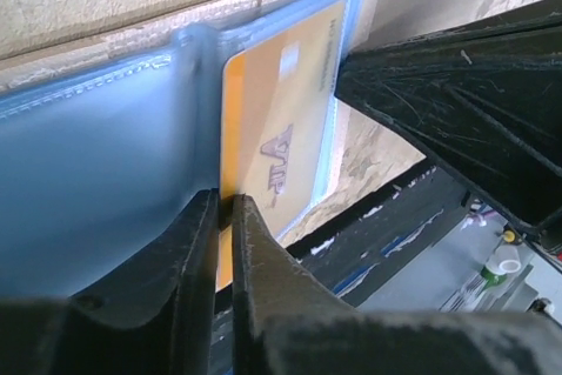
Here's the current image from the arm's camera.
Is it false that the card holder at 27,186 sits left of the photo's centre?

No.

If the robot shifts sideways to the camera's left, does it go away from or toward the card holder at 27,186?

Toward.

